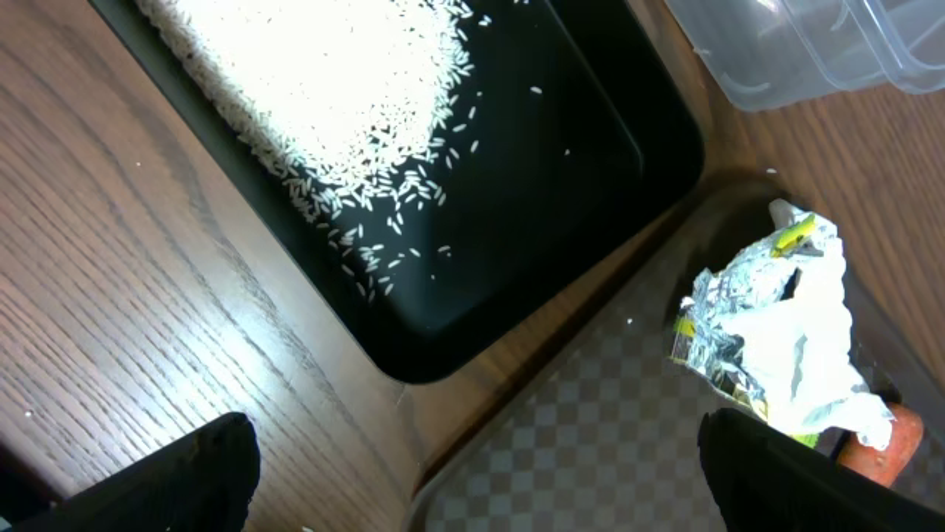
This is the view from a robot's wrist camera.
Q: What lateral correction lines the TCP up with the black tray at (x=547, y=207)? Round it. Say it as you would aloud.
A: Right by four centimetres.
Q: How far forward along the gripper's pointing direction does the black tray at (x=547, y=207) sit relative to the gripper's fingertips? Round it. Say it as you would aloud.
A: Seventeen centimetres.
Q: How much approach distance remains between the fingertips and the silvery-white wrapper? Round it. Say it as you would aloud.
A: Fourteen centimetres.
Q: By how much, and which way, is the silvery-white wrapper off to the side of the gripper? Round it. Say it as you would aloud.
A: Right by sixteen centimetres.
